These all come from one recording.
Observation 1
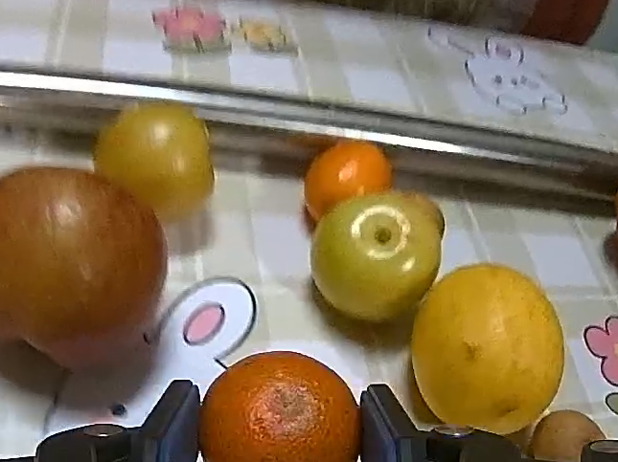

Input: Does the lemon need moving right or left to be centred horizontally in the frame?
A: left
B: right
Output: A
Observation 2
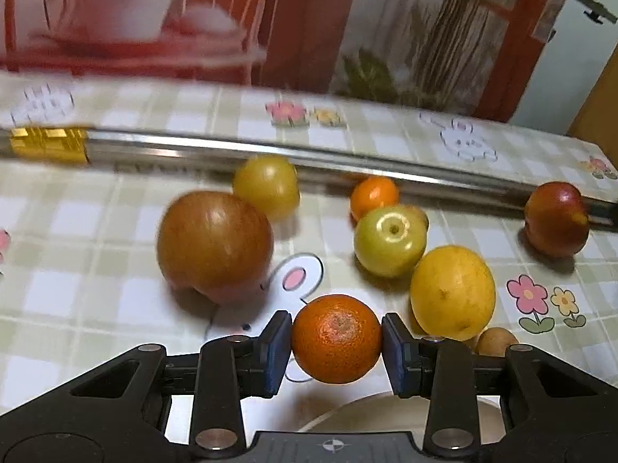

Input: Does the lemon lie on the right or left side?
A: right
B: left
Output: A
